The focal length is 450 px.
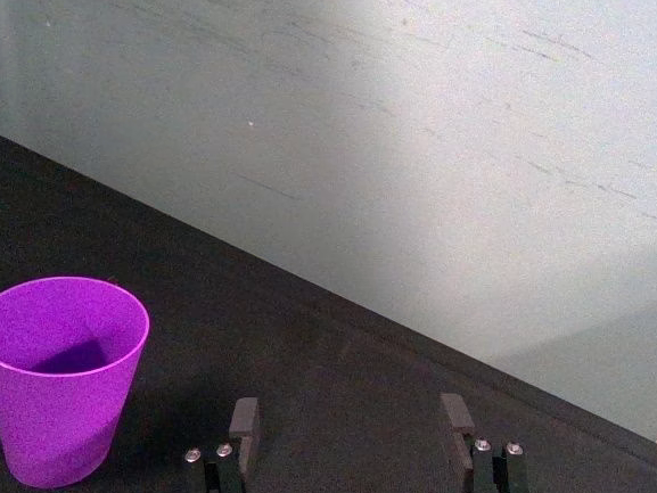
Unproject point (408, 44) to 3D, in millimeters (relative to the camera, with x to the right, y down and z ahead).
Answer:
(110, -280, 621)

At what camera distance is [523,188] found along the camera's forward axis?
0.648m

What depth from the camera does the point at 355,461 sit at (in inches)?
11.15

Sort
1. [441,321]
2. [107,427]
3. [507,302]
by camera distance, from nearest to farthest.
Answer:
[107,427] < [507,302] < [441,321]

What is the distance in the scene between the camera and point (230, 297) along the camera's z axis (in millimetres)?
380

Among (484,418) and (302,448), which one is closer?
(302,448)

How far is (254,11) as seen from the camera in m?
0.664

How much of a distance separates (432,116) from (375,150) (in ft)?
0.318

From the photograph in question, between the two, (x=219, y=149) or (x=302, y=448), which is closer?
(x=302, y=448)

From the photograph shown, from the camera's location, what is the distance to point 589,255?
65.7 cm

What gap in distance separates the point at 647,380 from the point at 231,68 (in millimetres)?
816

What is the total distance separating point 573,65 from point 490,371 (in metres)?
0.421

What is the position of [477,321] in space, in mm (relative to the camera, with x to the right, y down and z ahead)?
(247, 125, 748)

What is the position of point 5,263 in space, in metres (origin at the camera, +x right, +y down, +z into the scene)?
(-0.246, 0.013, 0.333)

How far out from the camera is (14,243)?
35.3 centimetres

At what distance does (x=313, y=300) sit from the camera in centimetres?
41.3

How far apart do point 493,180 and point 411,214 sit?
5.13 inches

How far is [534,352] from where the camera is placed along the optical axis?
741mm

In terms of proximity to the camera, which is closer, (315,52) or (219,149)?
(315,52)

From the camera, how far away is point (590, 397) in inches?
29.28

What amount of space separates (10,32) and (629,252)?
3.619 ft

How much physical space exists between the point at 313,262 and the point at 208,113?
309mm

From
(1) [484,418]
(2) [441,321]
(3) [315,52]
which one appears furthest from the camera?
(2) [441,321]
